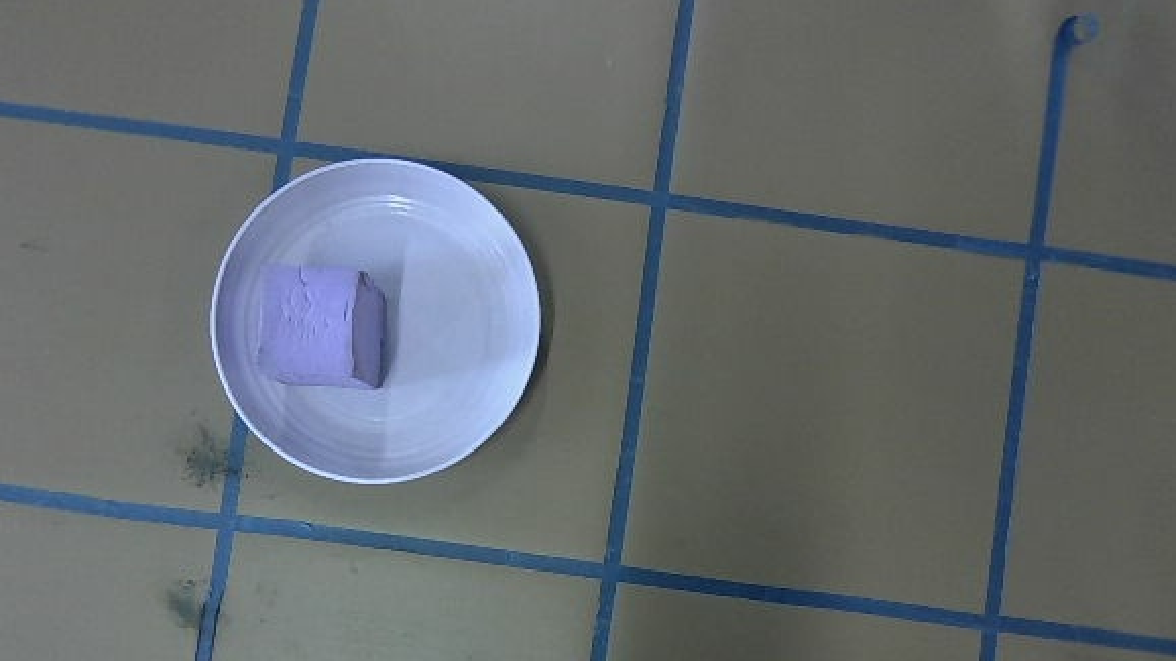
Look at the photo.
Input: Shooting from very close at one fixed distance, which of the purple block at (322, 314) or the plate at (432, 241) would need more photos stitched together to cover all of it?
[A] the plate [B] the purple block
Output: [A] the plate
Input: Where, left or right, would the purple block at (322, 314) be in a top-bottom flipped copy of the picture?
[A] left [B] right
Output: [A] left
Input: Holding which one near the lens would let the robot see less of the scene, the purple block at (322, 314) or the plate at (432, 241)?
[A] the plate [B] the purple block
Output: [A] the plate
